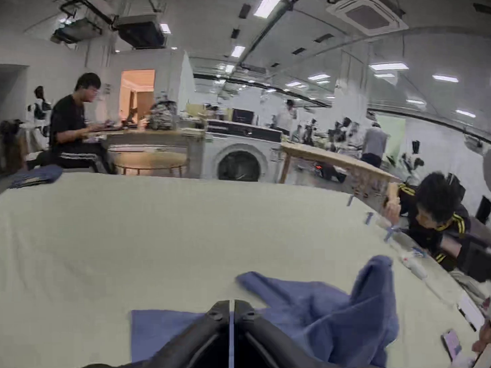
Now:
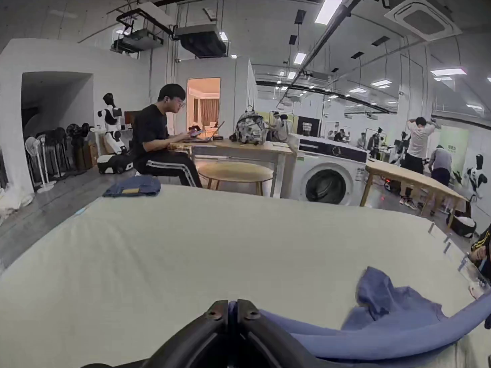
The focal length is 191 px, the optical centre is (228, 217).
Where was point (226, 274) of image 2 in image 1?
[82, 242]
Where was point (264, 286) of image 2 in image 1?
[112, 252]
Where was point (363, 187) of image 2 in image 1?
[280, 168]
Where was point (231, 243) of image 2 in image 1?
[100, 216]
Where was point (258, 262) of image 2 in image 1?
[116, 230]
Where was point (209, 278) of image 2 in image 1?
[67, 246]
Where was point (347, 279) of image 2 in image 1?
[211, 246]
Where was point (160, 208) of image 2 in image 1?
[53, 192]
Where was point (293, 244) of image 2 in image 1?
[162, 214]
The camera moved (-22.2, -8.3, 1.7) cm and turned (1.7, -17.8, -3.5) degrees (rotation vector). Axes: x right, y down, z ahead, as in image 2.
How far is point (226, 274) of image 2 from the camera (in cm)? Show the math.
Match in image 1: (82, 242)
Lens distortion: too large to triangulate
Depth by eye ≈ 44.7 cm
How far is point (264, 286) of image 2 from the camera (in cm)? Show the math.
Match in image 1: (112, 252)
Lens distortion: too large to triangulate
Depth by eye ≈ 42.0 cm
